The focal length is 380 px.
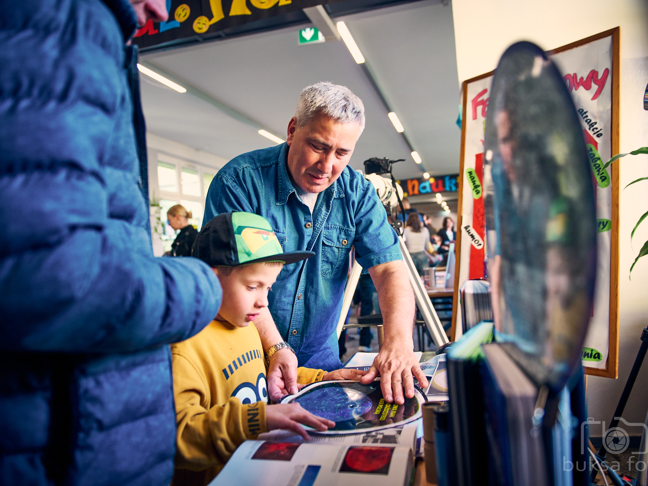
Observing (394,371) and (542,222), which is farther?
(394,371)

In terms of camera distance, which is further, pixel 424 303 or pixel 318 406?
pixel 424 303

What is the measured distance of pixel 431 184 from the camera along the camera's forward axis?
1291 centimetres

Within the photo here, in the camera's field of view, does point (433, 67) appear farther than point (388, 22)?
Yes

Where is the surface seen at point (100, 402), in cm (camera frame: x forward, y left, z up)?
(40, 23, -16)

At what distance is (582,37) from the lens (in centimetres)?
206

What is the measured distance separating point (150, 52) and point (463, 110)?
386 cm

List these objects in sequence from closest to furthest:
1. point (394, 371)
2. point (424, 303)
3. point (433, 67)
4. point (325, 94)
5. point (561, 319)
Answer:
point (561, 319), point (394, 371), point (325, 94), point (424, 303), point (433, 67)

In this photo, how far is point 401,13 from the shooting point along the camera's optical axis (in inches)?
150

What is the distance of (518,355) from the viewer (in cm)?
32

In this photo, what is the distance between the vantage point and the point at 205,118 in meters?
6.80

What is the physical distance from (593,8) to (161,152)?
7.55 meters

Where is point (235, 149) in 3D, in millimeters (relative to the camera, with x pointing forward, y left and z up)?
(9009, 2057, 2166)

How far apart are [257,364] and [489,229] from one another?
66 centimetres

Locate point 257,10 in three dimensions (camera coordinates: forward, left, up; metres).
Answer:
(2.40, 0.41, 1.44)

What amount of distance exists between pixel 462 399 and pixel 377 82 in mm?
5654

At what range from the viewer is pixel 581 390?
35 centimetres

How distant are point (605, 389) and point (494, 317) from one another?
215 centimetres

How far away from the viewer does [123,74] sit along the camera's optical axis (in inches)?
17.2

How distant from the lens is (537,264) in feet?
0.94

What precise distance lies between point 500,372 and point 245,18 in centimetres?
268

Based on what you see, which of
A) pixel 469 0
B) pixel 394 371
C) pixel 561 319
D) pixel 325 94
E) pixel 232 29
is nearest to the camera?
pixel 561 319

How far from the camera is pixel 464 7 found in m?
2.24
